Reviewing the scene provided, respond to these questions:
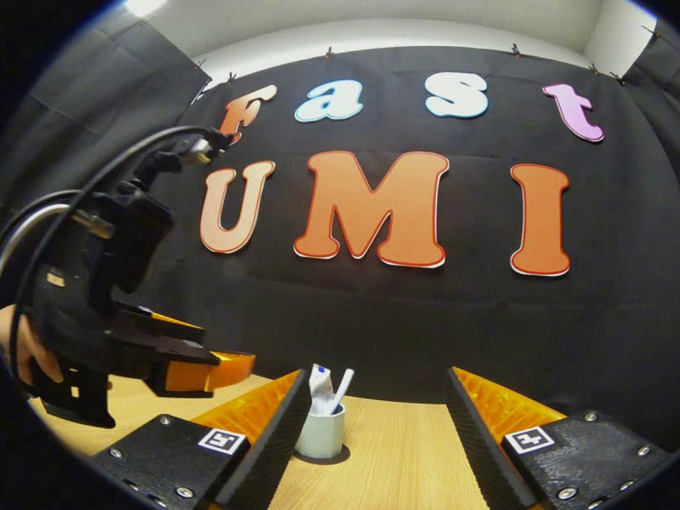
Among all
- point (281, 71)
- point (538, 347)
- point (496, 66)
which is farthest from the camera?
point (281, 71)

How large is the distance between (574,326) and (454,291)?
331 mm

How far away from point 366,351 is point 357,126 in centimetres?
65.6

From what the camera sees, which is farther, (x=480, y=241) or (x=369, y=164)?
(x=369, y=164)

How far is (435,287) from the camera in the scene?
552 mm

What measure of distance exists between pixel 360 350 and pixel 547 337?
0.445 m

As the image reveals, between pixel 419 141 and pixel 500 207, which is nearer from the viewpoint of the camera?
pixel 500 207

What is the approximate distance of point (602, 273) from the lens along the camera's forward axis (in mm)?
419

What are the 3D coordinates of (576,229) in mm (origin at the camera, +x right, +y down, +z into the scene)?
(545, -69, 453)

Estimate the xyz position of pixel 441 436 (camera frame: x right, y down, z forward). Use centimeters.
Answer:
(18.0, 40.2, 38.8)

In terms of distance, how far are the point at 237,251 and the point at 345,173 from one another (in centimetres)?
38.0

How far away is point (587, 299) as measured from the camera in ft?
1.408

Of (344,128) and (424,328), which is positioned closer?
(424,328)

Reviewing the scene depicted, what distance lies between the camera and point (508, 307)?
49.8 cm

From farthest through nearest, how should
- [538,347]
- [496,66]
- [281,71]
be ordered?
[281,71] → [496,66] → [538,347]

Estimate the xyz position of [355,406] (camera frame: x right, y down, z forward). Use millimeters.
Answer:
(23, 397, 540)

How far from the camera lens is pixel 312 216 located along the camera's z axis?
2.142ft

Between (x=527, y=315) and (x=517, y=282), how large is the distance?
0.091 metres

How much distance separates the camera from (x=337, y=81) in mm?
742

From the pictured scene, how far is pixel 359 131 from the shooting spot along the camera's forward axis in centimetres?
66.3

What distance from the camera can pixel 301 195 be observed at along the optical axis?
0.678 meters

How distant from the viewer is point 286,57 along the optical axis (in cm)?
89.5

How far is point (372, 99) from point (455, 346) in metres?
0.789
